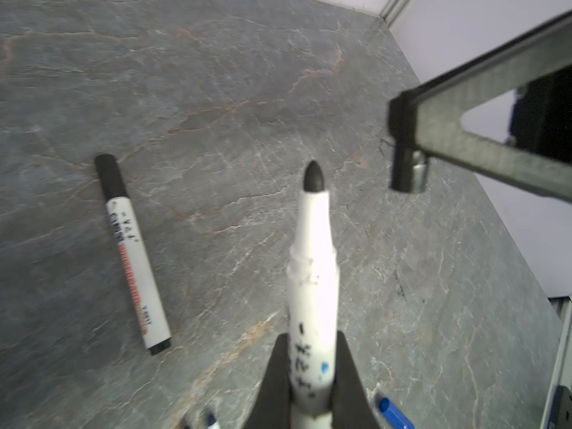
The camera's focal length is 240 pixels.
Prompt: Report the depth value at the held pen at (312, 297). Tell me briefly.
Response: Approximately 5.6 cm.

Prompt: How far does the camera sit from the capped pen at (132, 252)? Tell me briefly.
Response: 17.3 cm or so.

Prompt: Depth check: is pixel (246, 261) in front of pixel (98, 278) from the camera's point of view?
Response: no

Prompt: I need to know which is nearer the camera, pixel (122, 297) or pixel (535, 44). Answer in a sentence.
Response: It looks like pixel (535, 44) is nearer.

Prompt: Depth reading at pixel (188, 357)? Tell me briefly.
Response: Around 17.6 cm.

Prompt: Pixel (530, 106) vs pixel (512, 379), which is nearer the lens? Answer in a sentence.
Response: The nearer one is pixel (530, 106).

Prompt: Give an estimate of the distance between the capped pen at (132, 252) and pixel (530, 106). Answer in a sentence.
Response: I'd say 23.1 cm.

